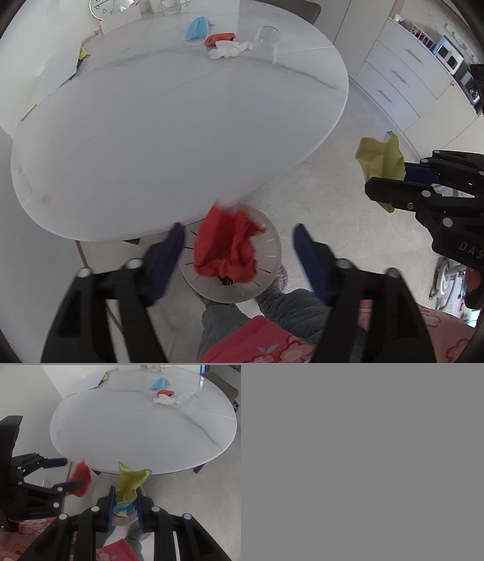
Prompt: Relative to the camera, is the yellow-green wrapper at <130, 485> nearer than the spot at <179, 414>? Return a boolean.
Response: true

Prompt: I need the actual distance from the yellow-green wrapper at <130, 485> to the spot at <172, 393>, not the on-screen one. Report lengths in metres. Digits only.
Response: 0.463

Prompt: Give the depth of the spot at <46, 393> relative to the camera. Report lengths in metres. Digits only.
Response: 0.756

